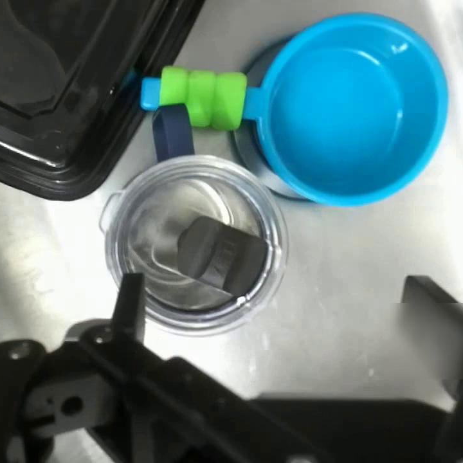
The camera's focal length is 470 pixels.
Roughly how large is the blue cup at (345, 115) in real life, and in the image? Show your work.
Real span ≈ 12.1 cm
Endpoints: (282, 179), (422, 39)
Span in pixels = √((422 - 282)² + (179 - 39)²) = 198 px
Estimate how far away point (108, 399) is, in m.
0.11
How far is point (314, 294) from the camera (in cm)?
34.9
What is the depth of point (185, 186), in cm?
22.5
